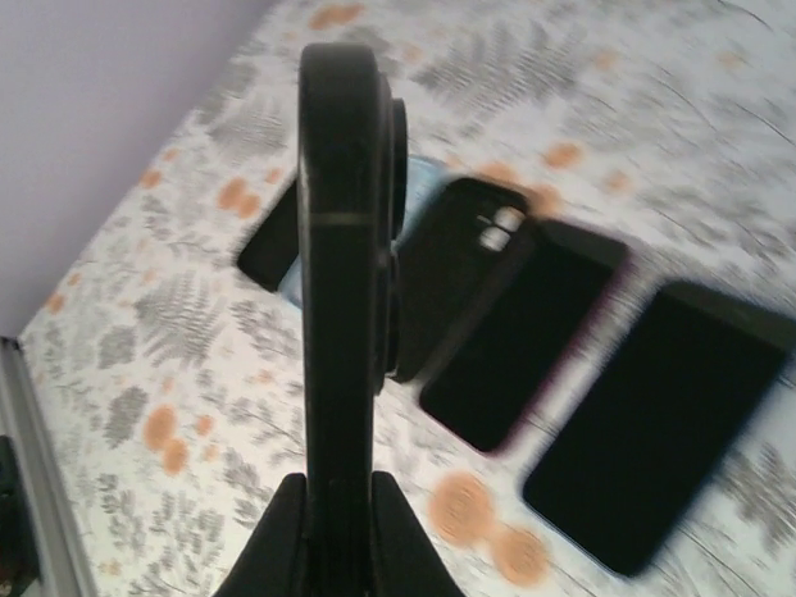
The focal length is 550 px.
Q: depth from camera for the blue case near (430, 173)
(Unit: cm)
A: 43.1 cm, roughly.
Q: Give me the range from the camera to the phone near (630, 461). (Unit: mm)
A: Close to 268 mm.
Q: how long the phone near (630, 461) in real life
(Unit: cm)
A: It comes to about 14.5 cm.
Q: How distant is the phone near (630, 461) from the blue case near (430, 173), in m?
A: That's roughly 0.255 m.
